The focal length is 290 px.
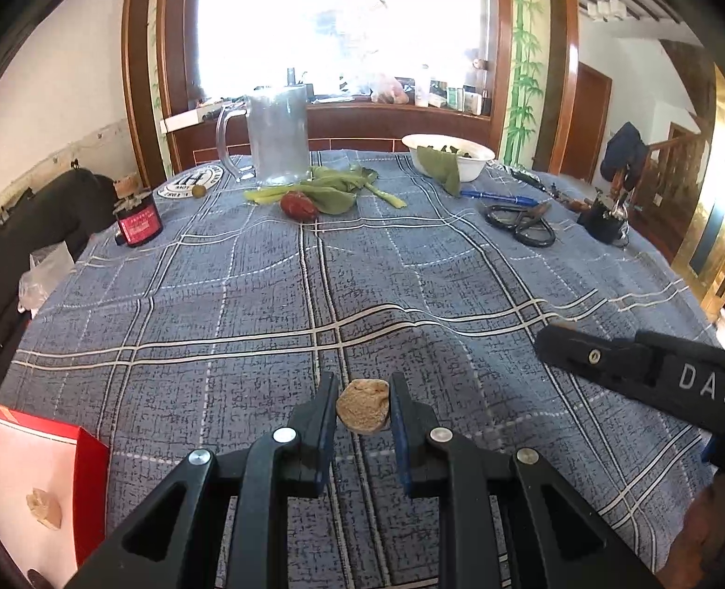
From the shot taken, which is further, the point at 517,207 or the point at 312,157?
the point at 312,157

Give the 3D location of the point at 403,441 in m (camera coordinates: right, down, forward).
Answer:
(0.012, 0.043, 0.076)

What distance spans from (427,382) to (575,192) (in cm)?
54.7

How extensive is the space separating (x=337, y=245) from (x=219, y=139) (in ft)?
0.719

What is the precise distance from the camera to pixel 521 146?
85.9 cm

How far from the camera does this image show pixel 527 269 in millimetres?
238

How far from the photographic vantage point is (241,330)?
0.587ft

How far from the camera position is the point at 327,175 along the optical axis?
357 mm

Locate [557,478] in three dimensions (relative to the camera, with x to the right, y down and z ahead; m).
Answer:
(0.051, 0.047, 0.050)

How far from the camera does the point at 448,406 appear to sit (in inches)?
5.43

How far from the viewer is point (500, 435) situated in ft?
0.393

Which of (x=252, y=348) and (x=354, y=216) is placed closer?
(x=252, y=348)

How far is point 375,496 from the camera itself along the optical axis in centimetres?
10.6

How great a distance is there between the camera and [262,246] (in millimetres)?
243

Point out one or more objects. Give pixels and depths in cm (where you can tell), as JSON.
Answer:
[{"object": "desk", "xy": [412, 280], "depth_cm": 20.6}, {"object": "glass mug", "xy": [274, 132]}, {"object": "red box", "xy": [88, 476]}]

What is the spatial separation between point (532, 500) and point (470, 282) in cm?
18.7

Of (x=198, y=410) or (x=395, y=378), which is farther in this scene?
(x=198, y=410)

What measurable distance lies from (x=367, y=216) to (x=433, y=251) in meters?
0.089
